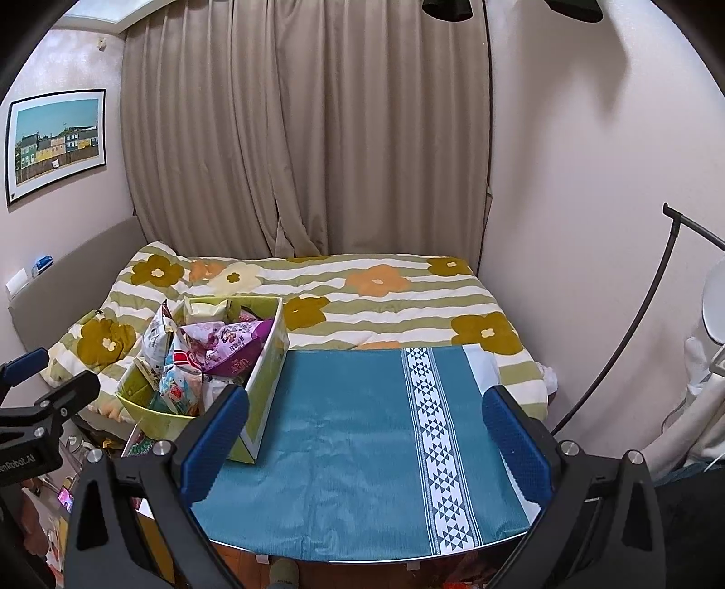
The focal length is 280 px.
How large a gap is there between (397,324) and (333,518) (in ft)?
2.457

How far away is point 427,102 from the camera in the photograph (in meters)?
1.166

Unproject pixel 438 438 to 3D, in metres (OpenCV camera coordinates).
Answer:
(0.124, 0.214, 0.419)

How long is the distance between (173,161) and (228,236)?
621mm

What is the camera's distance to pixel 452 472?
0.363 meters

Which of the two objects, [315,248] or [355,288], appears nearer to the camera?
[355,288]

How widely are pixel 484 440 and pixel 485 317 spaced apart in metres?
0.666

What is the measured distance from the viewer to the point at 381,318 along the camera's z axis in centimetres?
103.3

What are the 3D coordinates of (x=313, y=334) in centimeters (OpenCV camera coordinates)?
(-17.2, 8.3, 94.5)

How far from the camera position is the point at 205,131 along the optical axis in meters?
1.141

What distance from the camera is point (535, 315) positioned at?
1.019m

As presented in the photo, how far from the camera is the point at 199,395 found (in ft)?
1.241

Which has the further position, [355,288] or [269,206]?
[269,206]

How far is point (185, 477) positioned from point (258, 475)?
1.232 ft

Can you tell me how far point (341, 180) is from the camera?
140.6cm

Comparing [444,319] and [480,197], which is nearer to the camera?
[444,319]

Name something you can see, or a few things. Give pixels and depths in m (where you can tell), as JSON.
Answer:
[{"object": "box", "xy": [263, 385], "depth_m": 0.421}, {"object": "black lamp stand", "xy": [635, 326]}]

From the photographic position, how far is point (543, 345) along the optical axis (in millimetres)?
953
